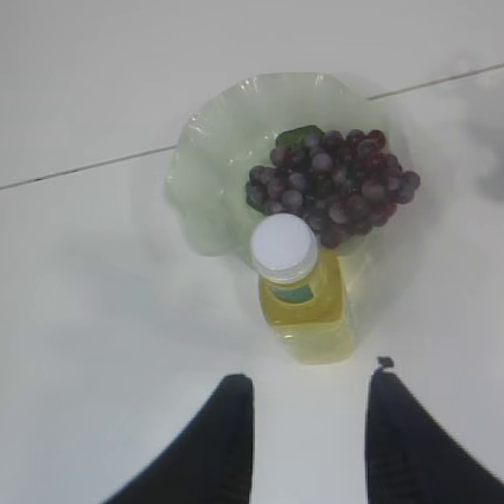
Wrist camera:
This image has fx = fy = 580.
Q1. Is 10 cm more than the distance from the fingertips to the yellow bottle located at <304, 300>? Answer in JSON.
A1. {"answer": false}

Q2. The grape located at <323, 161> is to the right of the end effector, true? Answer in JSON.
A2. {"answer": true}

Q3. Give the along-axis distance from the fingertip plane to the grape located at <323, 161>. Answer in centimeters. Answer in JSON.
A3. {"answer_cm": 41.4}

